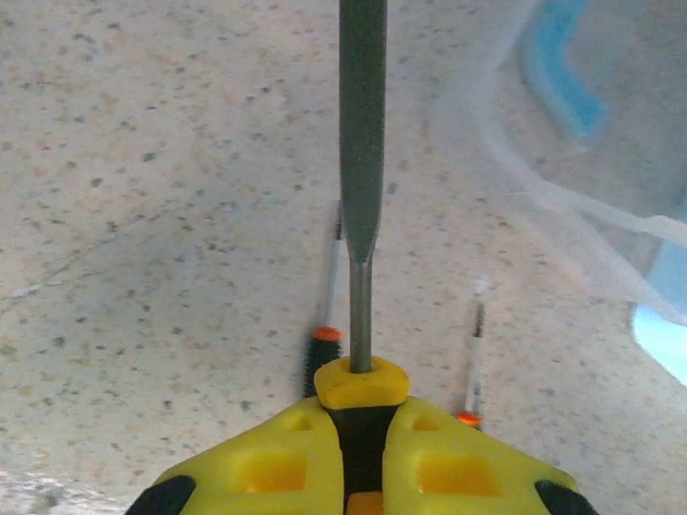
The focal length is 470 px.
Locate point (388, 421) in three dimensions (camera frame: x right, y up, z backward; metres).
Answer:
(0.008, -0.029, -0.082)

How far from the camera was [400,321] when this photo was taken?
202 mm

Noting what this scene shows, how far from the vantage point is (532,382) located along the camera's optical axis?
0.762 feet

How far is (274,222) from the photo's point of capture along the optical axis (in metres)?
0.180

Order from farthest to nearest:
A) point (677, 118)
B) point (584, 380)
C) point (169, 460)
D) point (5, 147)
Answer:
1. point (677, 118)
2. point (584, 380)
3. point (169, 460)
4. point (5, 147)

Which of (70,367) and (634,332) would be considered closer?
(70,367)

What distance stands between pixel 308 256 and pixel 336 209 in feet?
0.072

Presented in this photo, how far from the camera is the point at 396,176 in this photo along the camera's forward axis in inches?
7.85

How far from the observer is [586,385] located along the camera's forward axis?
247 mm

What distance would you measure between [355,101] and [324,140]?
0.105m

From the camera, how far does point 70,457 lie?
6.14 inches

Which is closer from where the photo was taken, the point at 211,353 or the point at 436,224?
the point at 211,353

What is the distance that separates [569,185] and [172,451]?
0.218m

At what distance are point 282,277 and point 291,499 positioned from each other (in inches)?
4.98

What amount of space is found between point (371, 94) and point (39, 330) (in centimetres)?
13.4

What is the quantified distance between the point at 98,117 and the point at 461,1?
0.161 m

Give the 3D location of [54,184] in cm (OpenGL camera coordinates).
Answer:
(-9.3, 2.3, -15.2)

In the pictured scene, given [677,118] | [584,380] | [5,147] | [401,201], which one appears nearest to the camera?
[5,147]

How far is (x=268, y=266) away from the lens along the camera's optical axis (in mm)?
180

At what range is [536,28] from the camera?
22.5 centimetres

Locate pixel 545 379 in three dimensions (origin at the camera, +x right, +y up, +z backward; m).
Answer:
(0.103, -0.062, -0.236)

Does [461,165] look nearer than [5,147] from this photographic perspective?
No

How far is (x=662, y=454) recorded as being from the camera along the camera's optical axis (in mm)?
274
